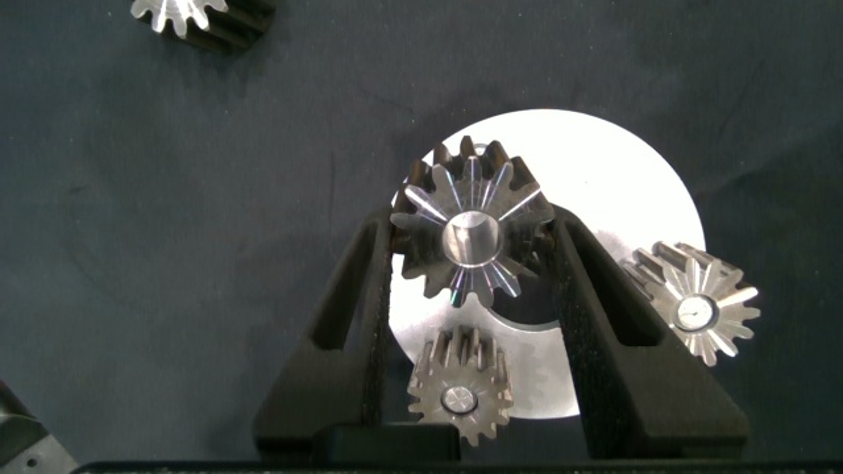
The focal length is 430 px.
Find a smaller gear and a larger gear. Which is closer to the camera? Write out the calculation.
Smaller gear: at (220, 25), depth ≈ 16.6 cm
Larger gear: at (481, 206), depth ≈ 10.4 cm
Compare the depths: 10.4 < 16.6
Closer to the camera: larger gear
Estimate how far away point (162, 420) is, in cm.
23.6
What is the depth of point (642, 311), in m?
0.08
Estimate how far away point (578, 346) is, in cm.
9.3
